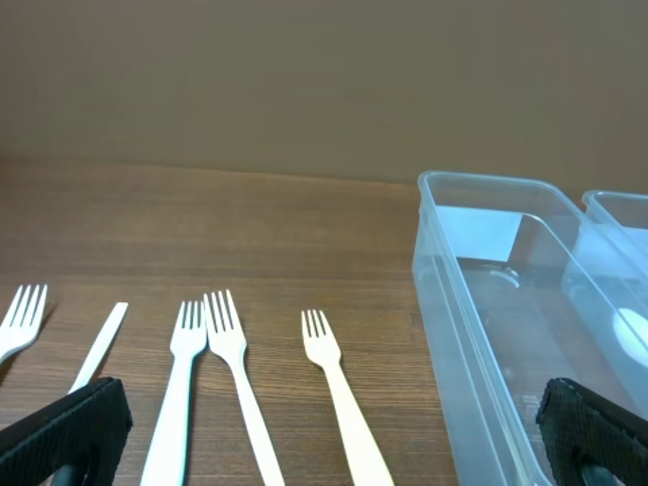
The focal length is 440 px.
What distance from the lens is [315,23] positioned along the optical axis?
520 millimetres

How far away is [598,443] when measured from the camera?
7.3 centimetres

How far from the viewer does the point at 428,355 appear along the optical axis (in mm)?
344

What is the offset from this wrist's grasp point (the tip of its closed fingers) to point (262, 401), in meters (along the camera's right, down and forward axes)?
(-0.044, 0.074, 0.204)

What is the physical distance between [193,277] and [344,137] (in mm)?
295

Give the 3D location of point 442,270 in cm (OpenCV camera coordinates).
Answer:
(8.3, 1.9, 30.6)

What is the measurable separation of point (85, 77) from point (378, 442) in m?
0.553

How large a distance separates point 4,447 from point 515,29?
60.1 cm

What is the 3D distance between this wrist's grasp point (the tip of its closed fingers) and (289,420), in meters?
0.210

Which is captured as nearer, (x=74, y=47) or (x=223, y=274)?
(x=223, y=274)

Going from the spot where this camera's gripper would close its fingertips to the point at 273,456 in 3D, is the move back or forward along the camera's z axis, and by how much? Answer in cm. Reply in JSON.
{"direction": "forward", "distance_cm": 16.9}

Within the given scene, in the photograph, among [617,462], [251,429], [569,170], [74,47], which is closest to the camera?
[617,462]

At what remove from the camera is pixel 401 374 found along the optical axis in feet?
1.070

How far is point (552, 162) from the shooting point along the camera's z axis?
60.6 centimetres

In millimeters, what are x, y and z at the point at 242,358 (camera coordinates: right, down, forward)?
(-60, 86, 327)

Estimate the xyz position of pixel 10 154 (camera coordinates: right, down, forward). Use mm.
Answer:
(-433, -122, 614)

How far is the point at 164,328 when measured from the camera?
0.350 metres

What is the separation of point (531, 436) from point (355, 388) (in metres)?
0.121

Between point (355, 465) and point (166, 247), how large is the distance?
0.288 meters

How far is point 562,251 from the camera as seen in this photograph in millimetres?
394

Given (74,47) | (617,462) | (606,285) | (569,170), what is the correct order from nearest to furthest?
(617,462), (606,285), (74,47), (569,170)

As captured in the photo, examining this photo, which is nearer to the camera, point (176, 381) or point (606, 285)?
point (176, 381)

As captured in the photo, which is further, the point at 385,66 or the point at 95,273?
the point at 385,66

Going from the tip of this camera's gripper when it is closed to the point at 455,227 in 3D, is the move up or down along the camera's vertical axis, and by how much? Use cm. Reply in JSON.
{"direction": "up", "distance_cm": 4.9}

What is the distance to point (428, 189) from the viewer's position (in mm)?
366

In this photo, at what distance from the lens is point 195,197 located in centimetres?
54.4

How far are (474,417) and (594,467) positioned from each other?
15.7 cm
